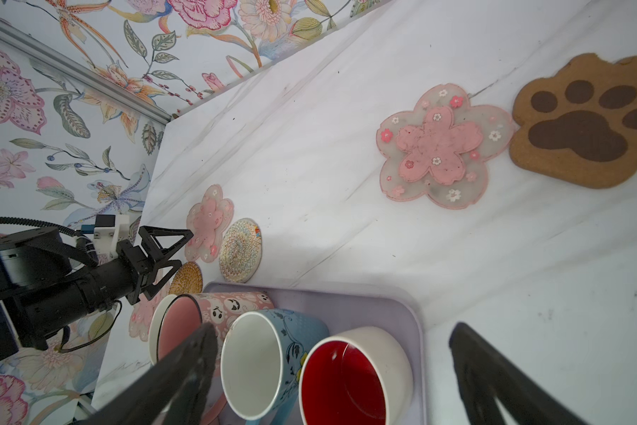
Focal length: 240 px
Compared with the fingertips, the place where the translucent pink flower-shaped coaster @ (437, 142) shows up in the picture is higher.
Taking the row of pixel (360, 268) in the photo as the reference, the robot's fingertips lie below it.
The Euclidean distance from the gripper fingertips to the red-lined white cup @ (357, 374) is 210mm.
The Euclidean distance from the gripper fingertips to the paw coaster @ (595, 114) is 301mm.
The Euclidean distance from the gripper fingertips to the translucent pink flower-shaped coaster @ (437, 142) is 264mm.
